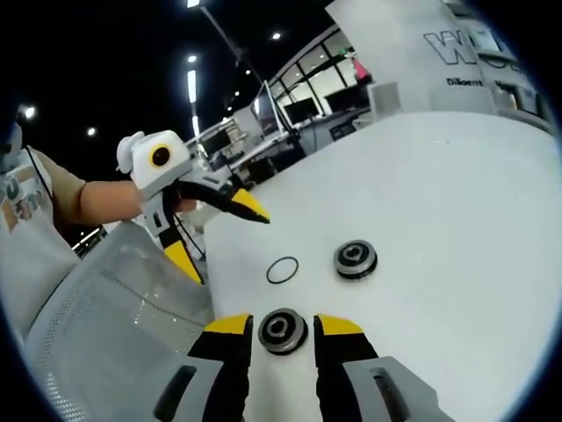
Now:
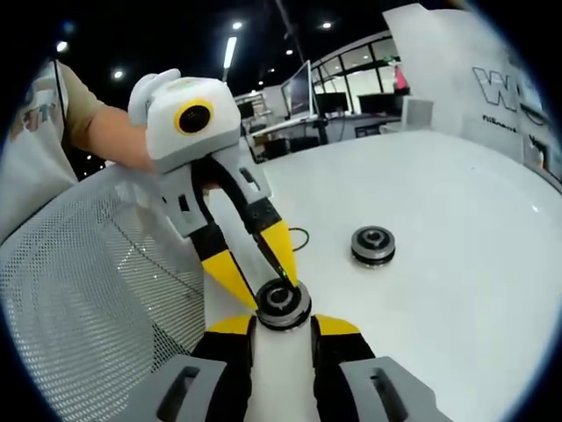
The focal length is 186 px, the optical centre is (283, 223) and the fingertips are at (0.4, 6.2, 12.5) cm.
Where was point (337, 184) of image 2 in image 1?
[317, 201]
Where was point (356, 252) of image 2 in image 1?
[341, 271]
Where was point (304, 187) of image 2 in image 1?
[288, 212]
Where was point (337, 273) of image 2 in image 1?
[327, 292]
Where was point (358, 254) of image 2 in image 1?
[342, 273]
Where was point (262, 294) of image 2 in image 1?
[263, 327]
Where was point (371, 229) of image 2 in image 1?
[351, 245]
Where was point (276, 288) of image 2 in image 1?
[274, 320]
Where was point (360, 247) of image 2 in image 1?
[343, 266]
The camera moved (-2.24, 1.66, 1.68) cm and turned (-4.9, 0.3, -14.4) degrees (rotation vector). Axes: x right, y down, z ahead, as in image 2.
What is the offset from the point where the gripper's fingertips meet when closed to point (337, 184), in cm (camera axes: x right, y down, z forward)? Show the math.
Same point in image 1: (317, 201)
Lens distortion: too large to triangulate
Depth ~ 31.4 cm
Right of the camera ~ 9.7 cm
Down from the camera ~ -7.0 cm
Offset = (right, down, depth) - fingertips = (9.7, -7.0, 31.4) - (0.4, 6.2, 12.5) = (9.3, -13.2, 18.9) cm
Between the fingers? no
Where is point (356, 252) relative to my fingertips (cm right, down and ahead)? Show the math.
Same point in image 1: (341, 271)
Lens distortion: too large to triangulate
Depth ~ 15.1 cm
Right of the camera ~ 6.4 cm
Down from the camera ~ 2.5 cm
Offset = (right, down, depth) - fingertips = (6.4, 2.5, 15.1) - (0.4, 6.2, 12.5) = (6.0, -3.7, 2.6) cm
Between the fingers? no
